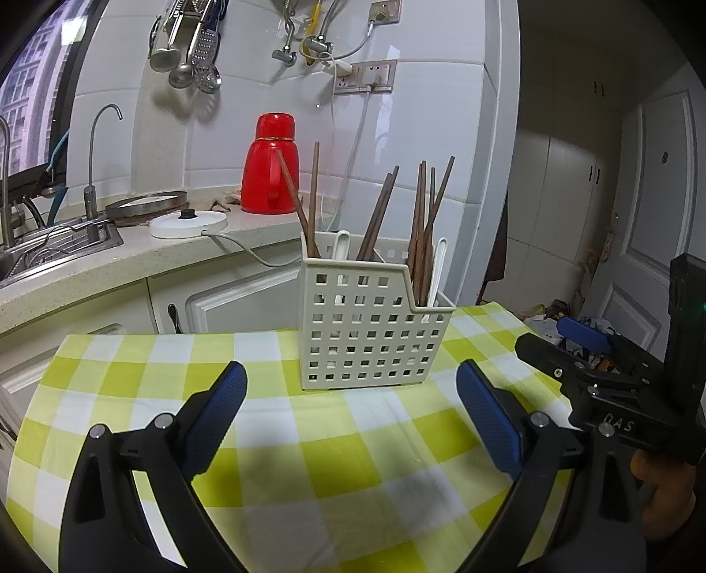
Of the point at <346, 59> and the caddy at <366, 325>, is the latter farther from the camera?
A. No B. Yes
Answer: A.
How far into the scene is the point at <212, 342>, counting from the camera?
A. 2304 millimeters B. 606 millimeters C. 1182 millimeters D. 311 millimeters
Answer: D.
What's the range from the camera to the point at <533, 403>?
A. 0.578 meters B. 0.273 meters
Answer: B.
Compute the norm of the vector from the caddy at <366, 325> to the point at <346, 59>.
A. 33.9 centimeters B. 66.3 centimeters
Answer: B.
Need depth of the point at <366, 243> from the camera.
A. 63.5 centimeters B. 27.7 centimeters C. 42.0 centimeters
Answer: B.
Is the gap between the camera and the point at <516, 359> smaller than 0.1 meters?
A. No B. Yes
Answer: A.
